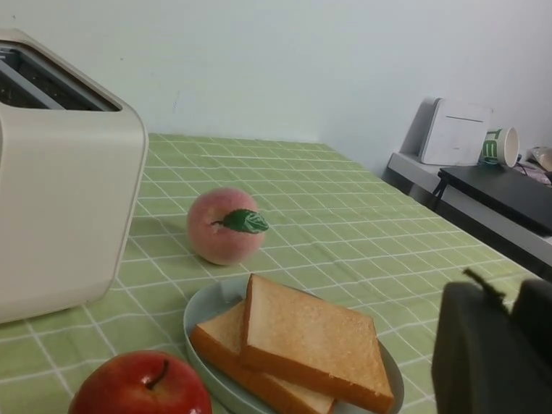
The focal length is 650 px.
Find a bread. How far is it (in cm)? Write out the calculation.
Location: (308, 337)
Edges: (244, 319), (384, 367)
Size in pixels = sqrt((384 - 244)^2 + (367 - 319)^2) = 148 px
Actual size: about 11.8 cm
Depth = focal length * actual size / size in pixels = 650 * 11.8 / 148 = 51.8 cm
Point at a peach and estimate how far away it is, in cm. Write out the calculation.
Location: (227, 225)
Edges: (207, 191), (242, 259)
Size in pixels = sqrt((242 - 207)^2 + (259 - 191)^2) = 76 px
Actual size: about 7.5 cm
Depth = focal length * actual size / size in pixels = 650 * 7.5 / 76 = 64.1 cm
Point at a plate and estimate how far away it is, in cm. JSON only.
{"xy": [221, 296], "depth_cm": 58.0}
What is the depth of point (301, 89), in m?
1.129
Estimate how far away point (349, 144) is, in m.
1.308
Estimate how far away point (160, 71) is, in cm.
92.3
